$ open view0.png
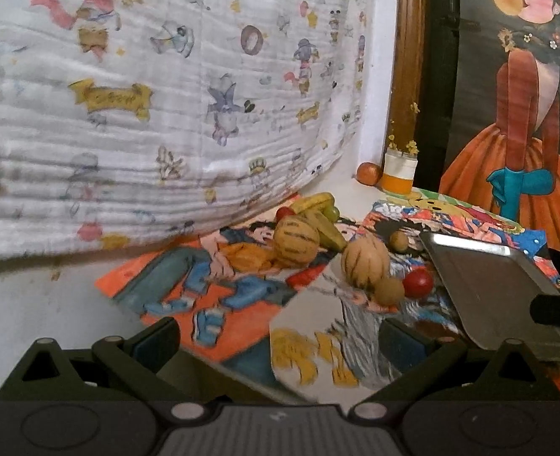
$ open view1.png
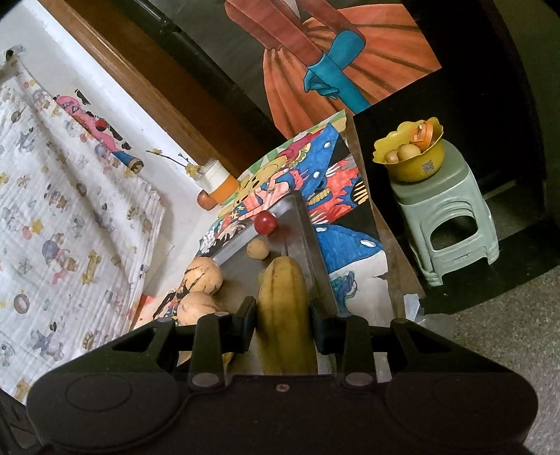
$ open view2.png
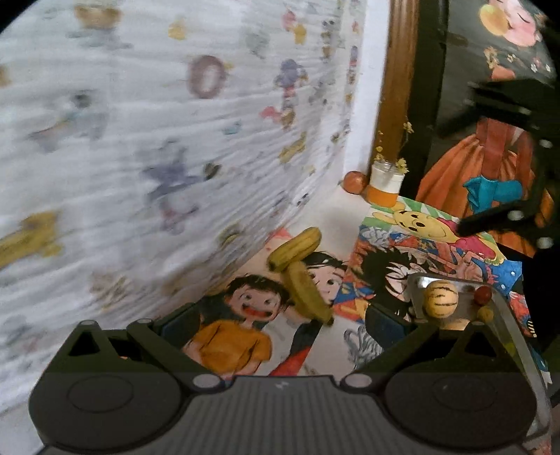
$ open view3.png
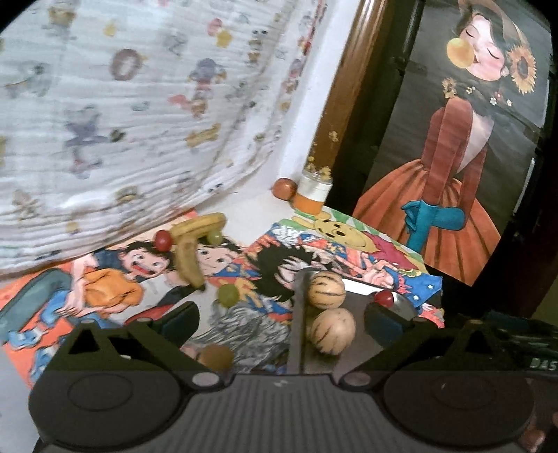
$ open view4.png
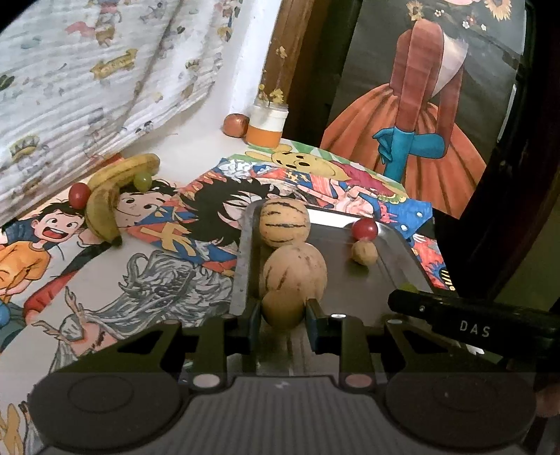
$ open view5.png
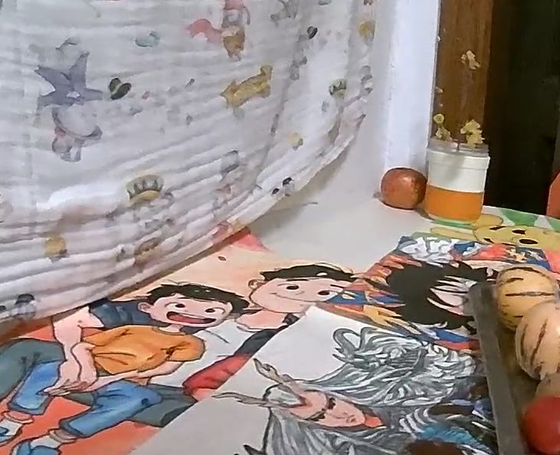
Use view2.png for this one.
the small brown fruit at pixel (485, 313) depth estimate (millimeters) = 280
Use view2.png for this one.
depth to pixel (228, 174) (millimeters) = 224
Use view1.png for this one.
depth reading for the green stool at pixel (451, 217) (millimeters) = 607
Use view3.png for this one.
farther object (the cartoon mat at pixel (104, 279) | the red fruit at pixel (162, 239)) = red fruit
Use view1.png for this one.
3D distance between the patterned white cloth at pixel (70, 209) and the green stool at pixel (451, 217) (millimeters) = 921
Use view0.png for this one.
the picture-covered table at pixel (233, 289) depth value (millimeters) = 273
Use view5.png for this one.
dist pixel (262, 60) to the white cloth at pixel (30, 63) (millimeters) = 232
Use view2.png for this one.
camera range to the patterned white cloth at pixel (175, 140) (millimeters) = 159
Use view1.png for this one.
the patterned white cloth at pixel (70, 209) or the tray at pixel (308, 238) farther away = patterned white cloth
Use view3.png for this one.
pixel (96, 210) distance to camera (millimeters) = 230
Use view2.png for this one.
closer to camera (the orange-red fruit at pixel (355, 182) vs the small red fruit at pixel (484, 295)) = small red fruit
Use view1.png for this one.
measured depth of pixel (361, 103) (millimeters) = 727
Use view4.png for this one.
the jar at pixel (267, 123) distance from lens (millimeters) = 516
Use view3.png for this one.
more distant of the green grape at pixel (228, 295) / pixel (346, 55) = pixel (346, 55)
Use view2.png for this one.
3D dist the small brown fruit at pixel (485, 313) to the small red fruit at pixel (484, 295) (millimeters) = 47
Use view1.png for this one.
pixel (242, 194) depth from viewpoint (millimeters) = 618
